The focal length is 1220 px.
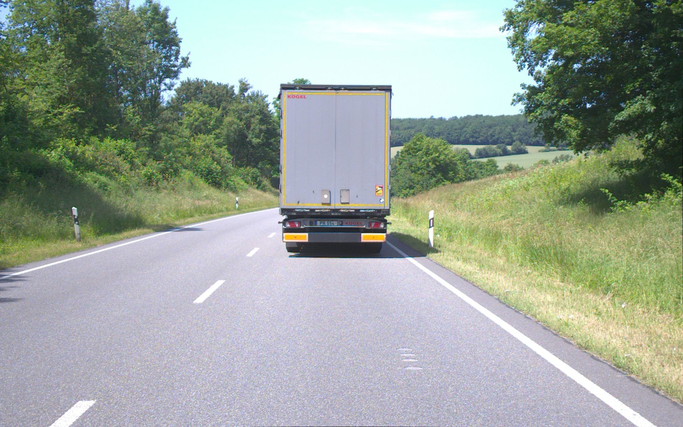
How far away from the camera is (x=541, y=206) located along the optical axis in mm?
44931

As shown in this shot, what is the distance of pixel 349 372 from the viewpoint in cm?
1042

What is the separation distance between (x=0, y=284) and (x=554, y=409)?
1282 cm

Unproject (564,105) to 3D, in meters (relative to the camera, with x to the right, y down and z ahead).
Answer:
(7.31, -3.33, 39.60)

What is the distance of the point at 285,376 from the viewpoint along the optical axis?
10097 millimetres

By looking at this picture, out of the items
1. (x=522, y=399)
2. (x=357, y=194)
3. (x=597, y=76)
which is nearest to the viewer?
(x=522, y=399)

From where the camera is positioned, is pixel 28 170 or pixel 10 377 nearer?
pixel 10 377

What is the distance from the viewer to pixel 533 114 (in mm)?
41835

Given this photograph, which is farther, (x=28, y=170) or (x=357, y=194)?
(x=28, y=170)

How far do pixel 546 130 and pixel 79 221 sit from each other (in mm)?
16133

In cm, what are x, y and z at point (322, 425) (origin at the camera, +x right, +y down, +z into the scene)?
(-11, 142, 802)

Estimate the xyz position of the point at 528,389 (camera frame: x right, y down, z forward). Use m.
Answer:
(1.49, 1.41, 9.58)

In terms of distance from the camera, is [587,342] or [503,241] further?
[503,241]

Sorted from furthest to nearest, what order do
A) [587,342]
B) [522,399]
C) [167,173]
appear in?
1. [167,173]
2. [587,342]
3. [522,399]

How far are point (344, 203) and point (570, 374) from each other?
16994 millimetres

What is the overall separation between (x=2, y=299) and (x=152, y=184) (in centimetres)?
5810

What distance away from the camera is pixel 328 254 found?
29.6 metres

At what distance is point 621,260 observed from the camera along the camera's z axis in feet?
70.3

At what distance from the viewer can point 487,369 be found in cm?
1066

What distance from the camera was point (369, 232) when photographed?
28.2 m

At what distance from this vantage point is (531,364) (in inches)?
429

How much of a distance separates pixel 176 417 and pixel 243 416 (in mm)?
465

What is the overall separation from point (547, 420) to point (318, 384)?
2.09 meters
